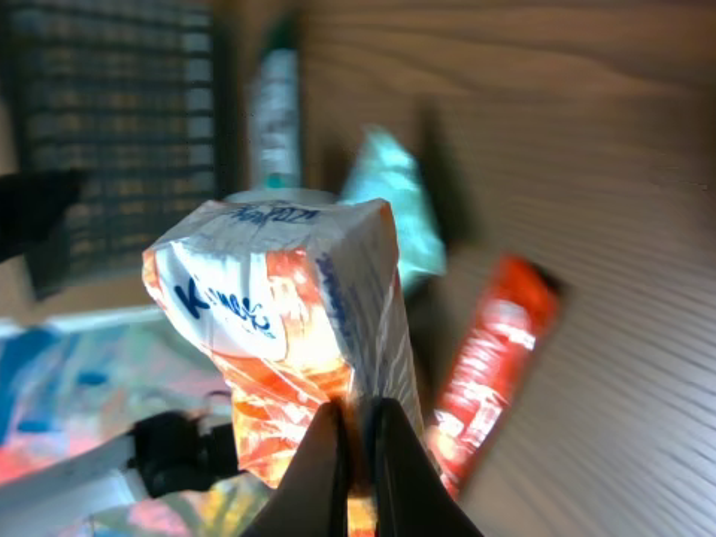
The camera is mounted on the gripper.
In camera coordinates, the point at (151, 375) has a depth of 45 in.
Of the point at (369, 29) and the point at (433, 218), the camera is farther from the point at (369, 29).
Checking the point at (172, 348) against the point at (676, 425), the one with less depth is the point at (676, 425).
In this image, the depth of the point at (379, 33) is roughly 12 in.
